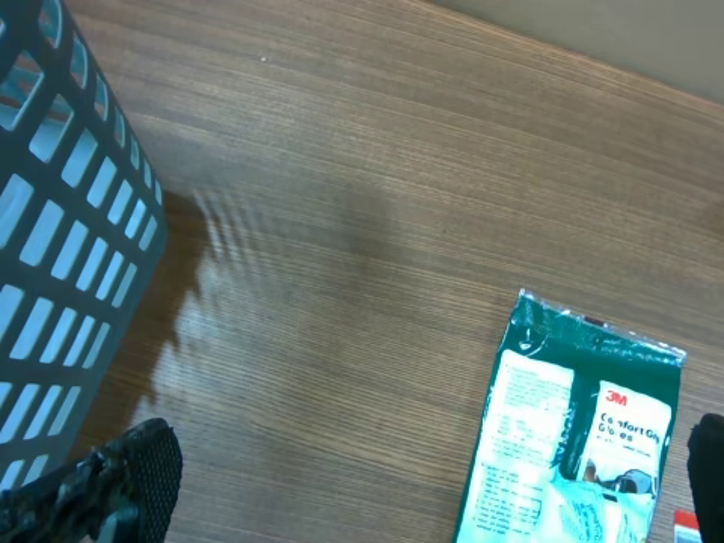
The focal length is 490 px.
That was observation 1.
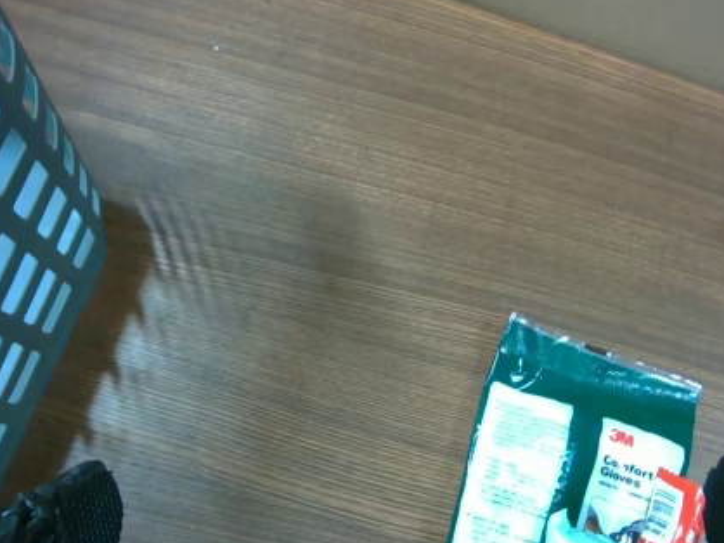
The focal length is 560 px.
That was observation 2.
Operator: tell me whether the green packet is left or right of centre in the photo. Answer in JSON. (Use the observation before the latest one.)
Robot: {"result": "right"}
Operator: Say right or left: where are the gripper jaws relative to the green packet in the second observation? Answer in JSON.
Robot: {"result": "left"}
